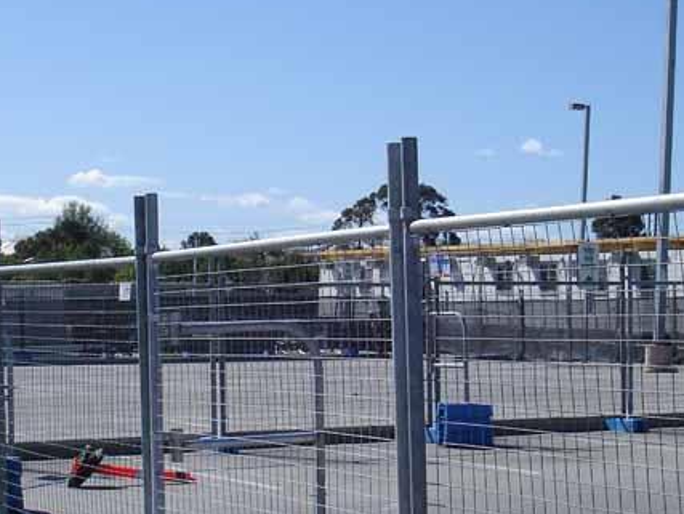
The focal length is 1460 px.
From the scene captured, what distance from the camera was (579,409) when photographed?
17.8 feet

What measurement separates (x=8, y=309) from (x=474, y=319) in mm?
4914

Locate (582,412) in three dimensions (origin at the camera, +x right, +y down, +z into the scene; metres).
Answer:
(0.89, 0.58, 5.42)

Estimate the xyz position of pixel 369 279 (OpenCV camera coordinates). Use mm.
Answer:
(127, 106, 6835)

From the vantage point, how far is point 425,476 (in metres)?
6.17

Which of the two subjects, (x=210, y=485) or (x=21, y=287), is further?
(x=21, y=287)

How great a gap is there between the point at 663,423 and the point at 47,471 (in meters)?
7.22

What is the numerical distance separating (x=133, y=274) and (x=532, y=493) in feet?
12.2

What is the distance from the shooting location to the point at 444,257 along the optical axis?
6.18 m

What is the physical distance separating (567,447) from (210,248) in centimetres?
250

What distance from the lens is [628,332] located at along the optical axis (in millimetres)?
5301

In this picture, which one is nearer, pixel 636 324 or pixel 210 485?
pixel 636 324

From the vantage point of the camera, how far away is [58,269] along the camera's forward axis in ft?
30.8

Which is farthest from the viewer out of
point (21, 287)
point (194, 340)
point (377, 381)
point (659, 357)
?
point (21, 287)

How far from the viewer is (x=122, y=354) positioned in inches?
347

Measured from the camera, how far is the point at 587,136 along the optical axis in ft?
149

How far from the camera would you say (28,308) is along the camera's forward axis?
32.5 feet

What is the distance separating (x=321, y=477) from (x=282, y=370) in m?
0.60

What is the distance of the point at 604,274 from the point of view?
213 inches

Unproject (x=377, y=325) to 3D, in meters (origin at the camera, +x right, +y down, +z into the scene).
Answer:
(0.16, 0.32, 6.69)

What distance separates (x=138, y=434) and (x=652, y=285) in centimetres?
467

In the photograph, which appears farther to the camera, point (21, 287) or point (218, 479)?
point (21, 287)

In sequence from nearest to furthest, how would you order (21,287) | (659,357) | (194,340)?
(659,357) < (194,340) < (21,287)
